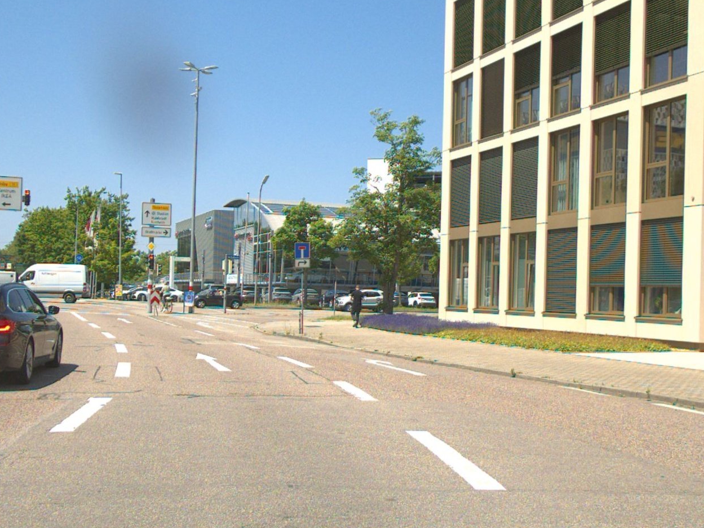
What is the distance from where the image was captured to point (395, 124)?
54.6 metres

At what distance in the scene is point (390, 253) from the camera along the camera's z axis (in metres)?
53.9

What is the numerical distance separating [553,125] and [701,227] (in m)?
8.85

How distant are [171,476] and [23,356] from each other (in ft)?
23.4

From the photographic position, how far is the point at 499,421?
10.6 meters

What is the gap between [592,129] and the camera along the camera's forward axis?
32525mm

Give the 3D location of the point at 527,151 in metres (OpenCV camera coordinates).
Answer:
(7.00, -4.26, 36.69)

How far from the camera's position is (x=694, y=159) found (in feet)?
90.8

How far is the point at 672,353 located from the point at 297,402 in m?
15.6

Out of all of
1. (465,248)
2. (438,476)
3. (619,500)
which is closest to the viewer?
(619,500)

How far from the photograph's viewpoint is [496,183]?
38928 mm

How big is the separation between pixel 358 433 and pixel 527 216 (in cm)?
2822

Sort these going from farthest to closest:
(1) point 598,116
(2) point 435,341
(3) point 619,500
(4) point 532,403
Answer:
(1) point 598,116 > (2) point 435,341 > (4) point 532,403 > (3) point 619,500

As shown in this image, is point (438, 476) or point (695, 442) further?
point (695, 442)

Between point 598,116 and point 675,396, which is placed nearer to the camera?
point 675,396

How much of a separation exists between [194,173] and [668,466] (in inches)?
1926

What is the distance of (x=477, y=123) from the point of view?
132ft

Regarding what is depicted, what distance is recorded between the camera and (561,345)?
87.1 feet

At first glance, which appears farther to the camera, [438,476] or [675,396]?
[675,396]

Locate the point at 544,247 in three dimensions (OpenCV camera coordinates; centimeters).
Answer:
(731, -60, 3497)

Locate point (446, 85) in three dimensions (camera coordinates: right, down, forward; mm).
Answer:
(4440, -8019, 43207)

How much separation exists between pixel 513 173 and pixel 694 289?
453 inches

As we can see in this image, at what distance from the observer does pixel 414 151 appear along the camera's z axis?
53980 millimetres
